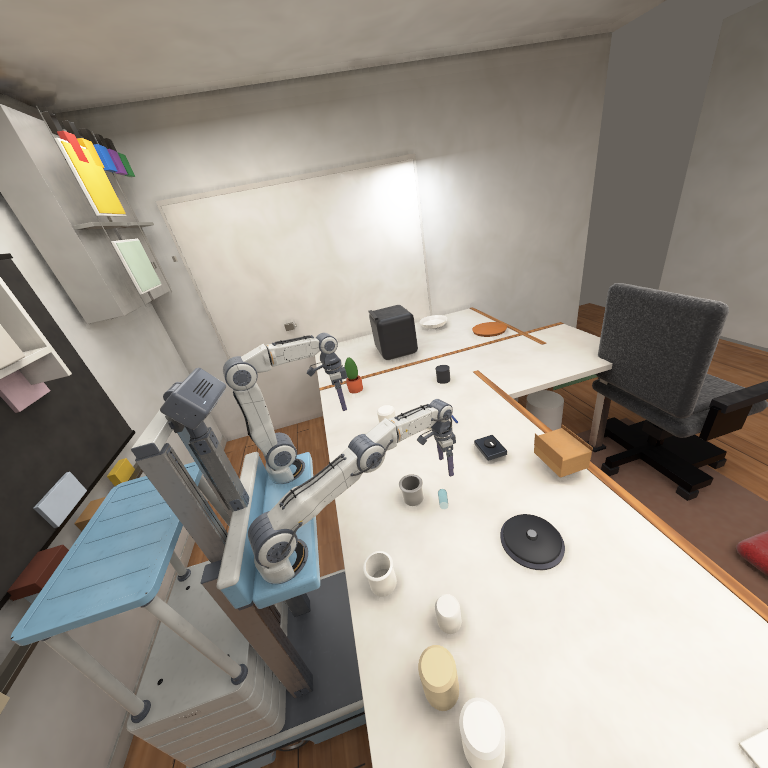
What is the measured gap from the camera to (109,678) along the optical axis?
0.883 metres

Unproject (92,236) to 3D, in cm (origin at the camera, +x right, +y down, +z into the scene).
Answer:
(-159.0, -80.5, 174.3)

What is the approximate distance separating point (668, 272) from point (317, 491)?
4819mm

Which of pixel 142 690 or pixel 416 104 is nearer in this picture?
pixel 142 690

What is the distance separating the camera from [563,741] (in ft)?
2.292

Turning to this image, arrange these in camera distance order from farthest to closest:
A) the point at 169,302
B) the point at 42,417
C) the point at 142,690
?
the point at 169,302 > the point at 42,417 > the point at 142,690

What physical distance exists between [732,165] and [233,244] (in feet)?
14.912

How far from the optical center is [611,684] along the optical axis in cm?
76.1

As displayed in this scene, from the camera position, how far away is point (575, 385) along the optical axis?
10.185ft

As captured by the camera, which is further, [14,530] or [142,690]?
[14,530]

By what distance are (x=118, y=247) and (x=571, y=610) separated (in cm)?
249.9

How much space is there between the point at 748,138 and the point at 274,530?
4760 millimetres

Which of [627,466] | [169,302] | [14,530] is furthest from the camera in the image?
[169,302]

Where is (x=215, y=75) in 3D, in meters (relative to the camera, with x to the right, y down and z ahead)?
(-1.038, -1.901, 1.969)

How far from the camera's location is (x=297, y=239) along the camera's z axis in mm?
2635

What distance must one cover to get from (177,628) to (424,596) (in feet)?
2.265

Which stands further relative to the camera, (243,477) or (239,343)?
(239,343)

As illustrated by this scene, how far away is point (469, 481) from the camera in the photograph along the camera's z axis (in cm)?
136.1

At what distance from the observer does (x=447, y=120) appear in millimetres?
2550

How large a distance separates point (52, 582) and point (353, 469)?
0.826 metres

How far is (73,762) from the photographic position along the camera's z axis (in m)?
1.175

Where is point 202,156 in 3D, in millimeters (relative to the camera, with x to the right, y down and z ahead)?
(-1302, -1632, 2292)

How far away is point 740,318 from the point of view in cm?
321.1
